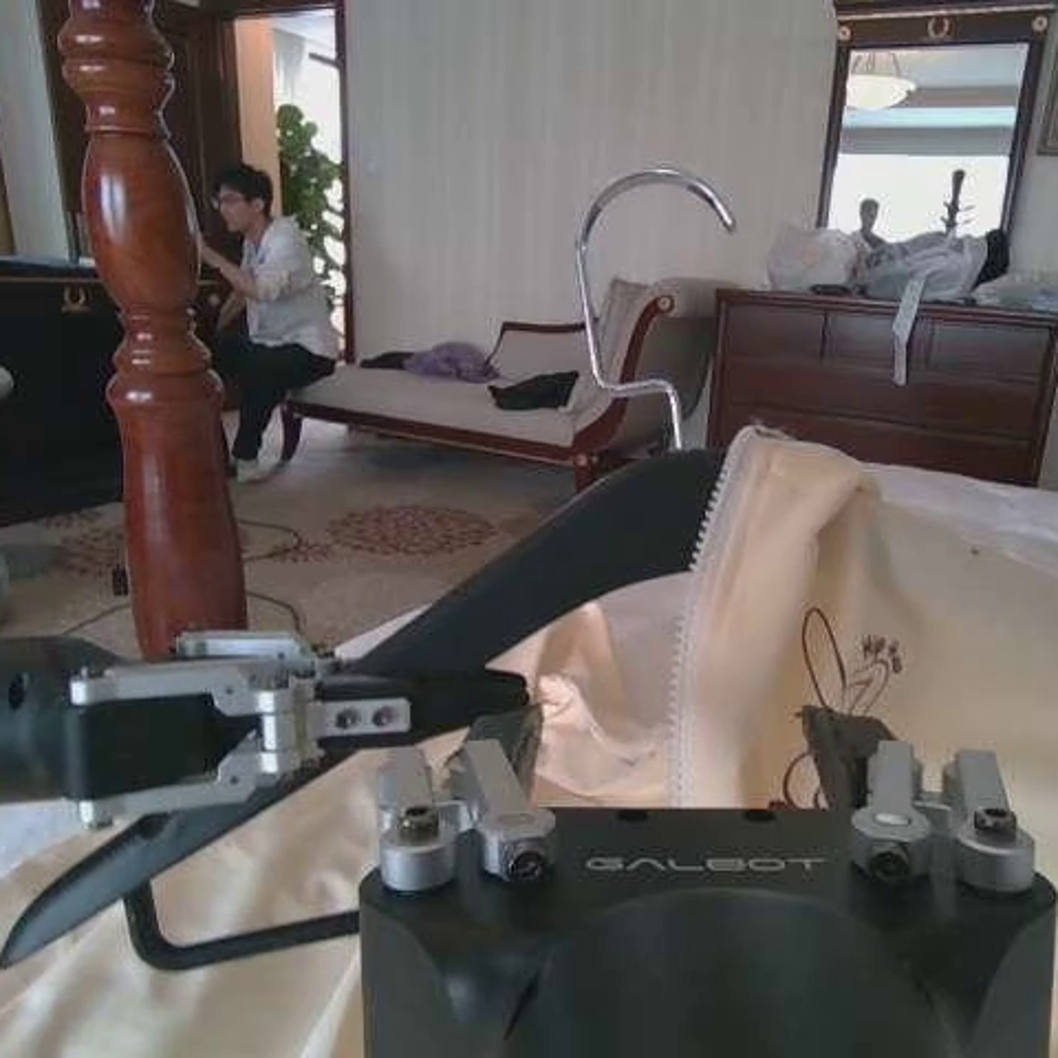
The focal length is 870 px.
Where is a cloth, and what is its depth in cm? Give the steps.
Location: (287, 314)
Edge pixels: (271, 226), (293, 343)
Span in pixels = √((293 − 271)² + (343 − 226)²) = 119 px
True span ≈ 47.5 cm
Depth = focal length × true span ÷ span in pixels = 870 × 47.5 ÷ 119 = 347.3 cm
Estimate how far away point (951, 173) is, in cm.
309.6
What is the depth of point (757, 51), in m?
3.311
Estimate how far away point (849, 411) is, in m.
3.018
